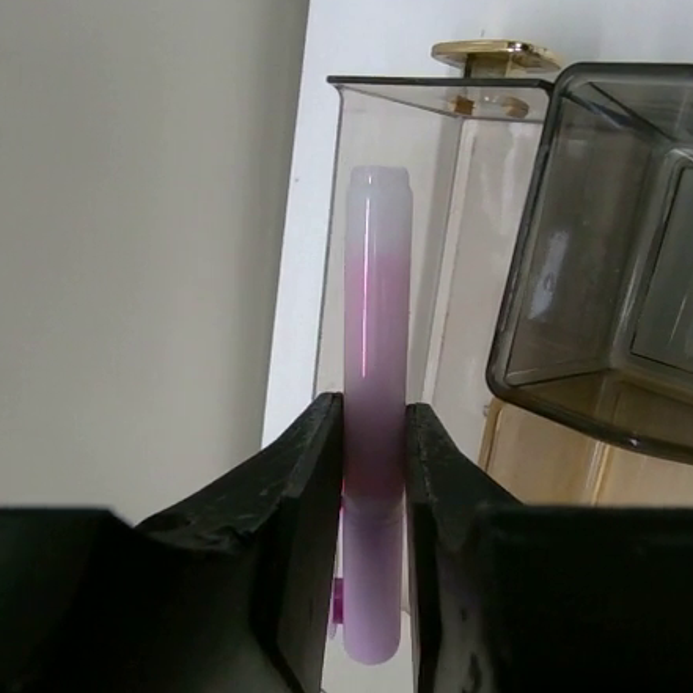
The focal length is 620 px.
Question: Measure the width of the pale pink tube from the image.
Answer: Roughly 0.5 in.

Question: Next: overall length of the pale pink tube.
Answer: Around 4.3 in long.

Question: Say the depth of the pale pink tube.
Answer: Estimated at 4.9 in.

